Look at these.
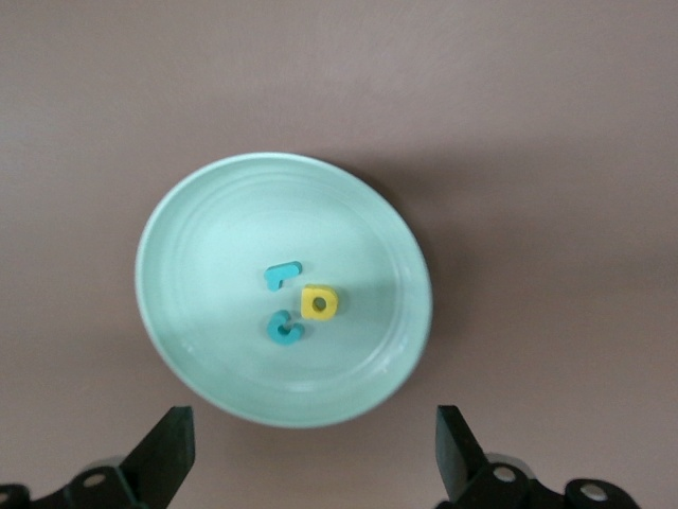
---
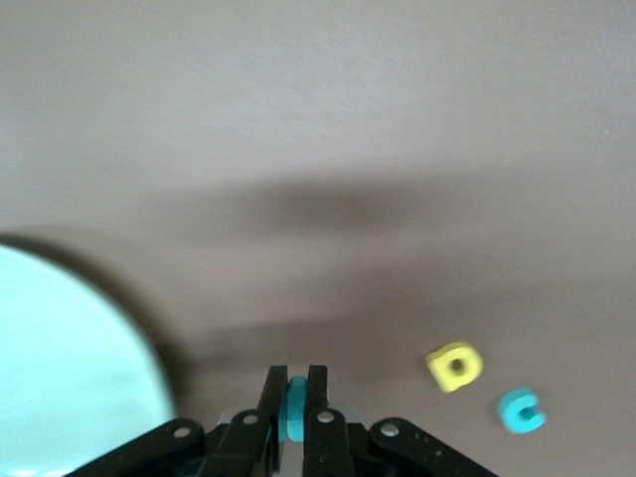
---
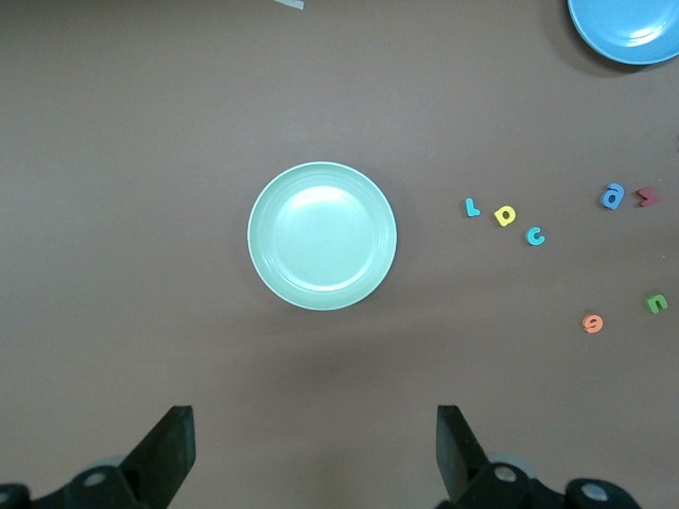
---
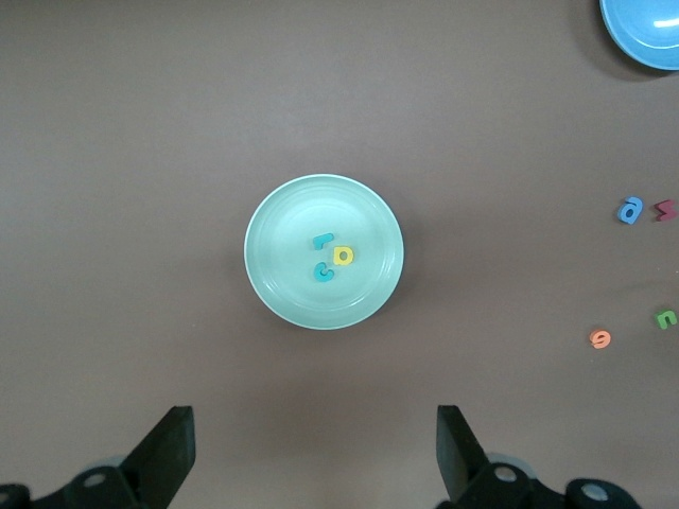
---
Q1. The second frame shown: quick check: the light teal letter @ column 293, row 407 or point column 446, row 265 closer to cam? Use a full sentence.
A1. Measured from the camera, the closer of the light teal letter @ column 293, row 407 and point column 446, row 265 is the light teal letter @ column 293, row 407.

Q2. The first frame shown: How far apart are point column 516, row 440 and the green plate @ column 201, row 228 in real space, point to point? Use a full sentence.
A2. The straight-line distance between point column 516, row 440 and the green plate @ column 201, row 228 is 11.3 inches.

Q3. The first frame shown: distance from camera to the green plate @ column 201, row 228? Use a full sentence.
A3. Measured from the camera, the green plate @ column 201, row 228 is 10.8 inches away.

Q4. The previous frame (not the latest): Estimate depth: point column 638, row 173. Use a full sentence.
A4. The z-distance from the camera to point column 638, row 173 is 22.1 inches.

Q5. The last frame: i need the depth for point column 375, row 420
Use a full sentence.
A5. Seen from the camera, point column 375, row 420 lies at a depth of 23.3 inches.

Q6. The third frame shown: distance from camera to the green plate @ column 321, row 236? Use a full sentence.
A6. The camera sees the green plate @ column 321, row 236 at a depth of 22.2 inches.

